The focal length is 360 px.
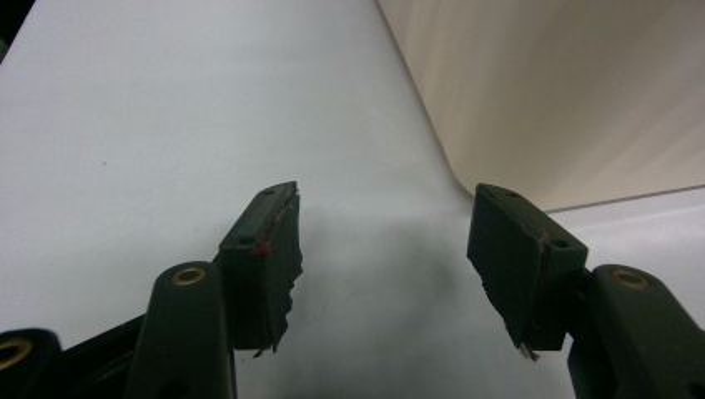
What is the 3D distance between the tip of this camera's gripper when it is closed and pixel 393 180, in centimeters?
4.0

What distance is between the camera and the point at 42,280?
0.115 meters

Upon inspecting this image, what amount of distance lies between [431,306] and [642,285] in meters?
0.065

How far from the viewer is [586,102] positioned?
0.093 metres

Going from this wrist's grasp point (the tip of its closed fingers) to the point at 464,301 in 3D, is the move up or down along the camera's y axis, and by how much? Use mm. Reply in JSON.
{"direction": "down", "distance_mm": 33}

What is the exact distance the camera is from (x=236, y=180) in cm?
14.4

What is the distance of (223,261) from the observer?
69 millimetres

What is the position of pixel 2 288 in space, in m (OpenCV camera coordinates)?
(-0.110, 0.028, 0.112)

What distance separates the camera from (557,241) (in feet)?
0.244

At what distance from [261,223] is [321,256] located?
0.181ft

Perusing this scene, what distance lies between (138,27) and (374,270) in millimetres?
183

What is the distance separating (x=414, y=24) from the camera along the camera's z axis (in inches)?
6.46

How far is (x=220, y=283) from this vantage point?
64 mm

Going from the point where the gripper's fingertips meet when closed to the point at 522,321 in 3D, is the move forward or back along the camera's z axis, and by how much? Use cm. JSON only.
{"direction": "back", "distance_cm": 3.3}

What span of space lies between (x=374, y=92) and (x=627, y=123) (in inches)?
4.22

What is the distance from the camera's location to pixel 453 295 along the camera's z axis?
0.124 meters

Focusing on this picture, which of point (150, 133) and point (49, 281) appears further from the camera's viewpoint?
point (150, 133)

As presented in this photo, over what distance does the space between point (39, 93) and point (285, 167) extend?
0.390 feet

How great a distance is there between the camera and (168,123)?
0.157 metres

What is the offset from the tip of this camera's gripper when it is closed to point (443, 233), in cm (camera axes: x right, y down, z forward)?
(2.4, 1.1, 2.5)

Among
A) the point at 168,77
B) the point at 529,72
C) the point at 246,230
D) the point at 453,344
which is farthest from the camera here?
the point at 168,77

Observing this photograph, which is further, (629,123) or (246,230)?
(629,123)

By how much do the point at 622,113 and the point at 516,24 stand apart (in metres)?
0.039

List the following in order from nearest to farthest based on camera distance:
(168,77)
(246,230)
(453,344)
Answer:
(246,230), (453,344), (168,77)

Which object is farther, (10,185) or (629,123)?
(10,185)

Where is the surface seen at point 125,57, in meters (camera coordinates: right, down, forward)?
(-0.113, -0.071, 0.179)

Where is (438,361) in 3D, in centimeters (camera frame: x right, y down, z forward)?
(2.6, 5.0, 11.2)
